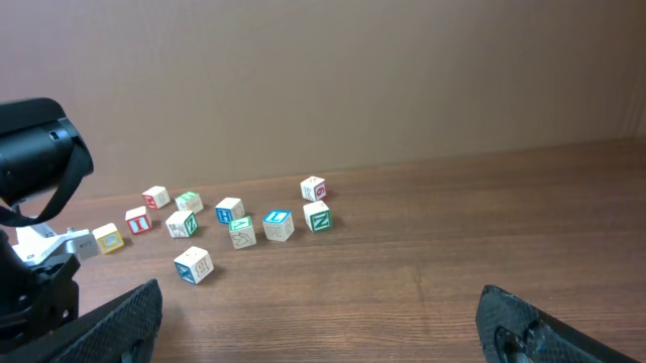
Q: The tree cube at (183, 221) would linger in the frame longest under a pan in which direction, left or right?
A: Left.
Q: From the camera's view, if a tape measure were pulled out from the tree cube at (183, 221) to reach the gripper, which way would it extend, right or left?
A: Right.
